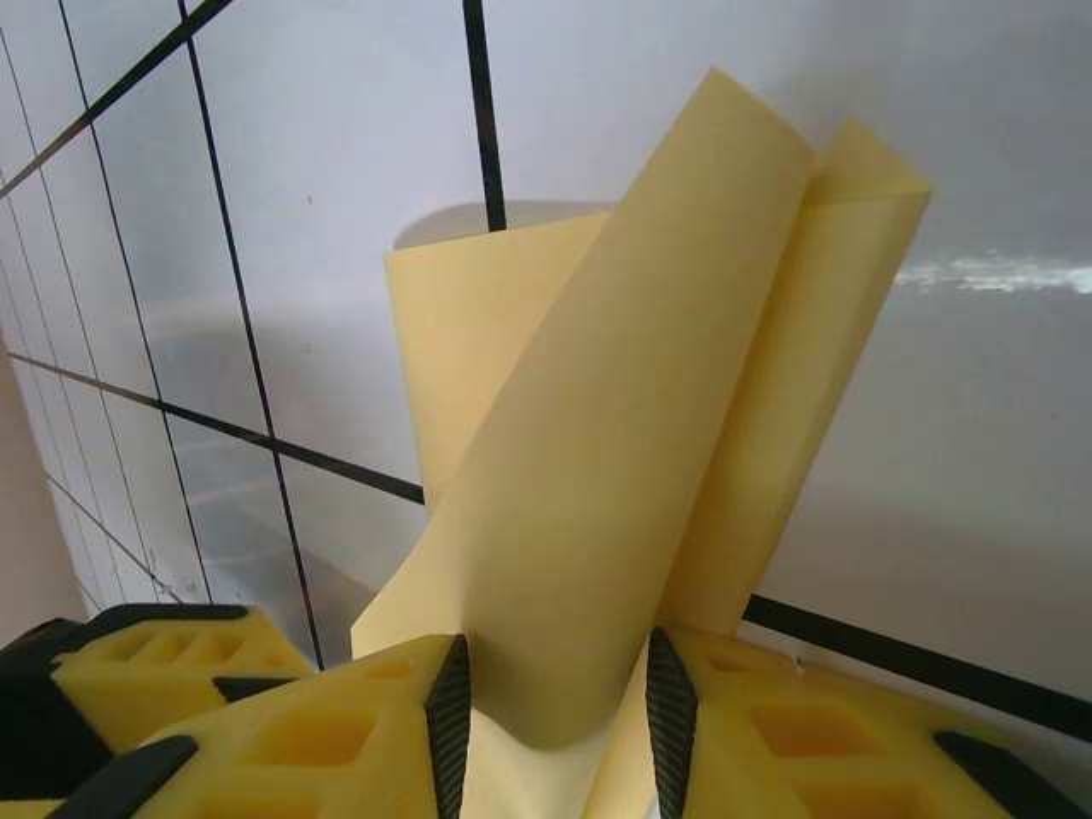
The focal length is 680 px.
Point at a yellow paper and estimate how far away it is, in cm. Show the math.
Position in the image: (543, 555)
Edge pixels: (474, 698), (713, 71)
Size in the image = sqrt((713 - 474)**2 + (698 - 71)**2) = 671 px
Real size ~ 8.5 cm
Distance from the camera = focal length * real size / size in the image = 680 * 8.5 / 671 = 8.6 cm
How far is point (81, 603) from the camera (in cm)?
60.8
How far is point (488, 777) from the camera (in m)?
0.11
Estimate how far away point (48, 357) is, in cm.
39.9
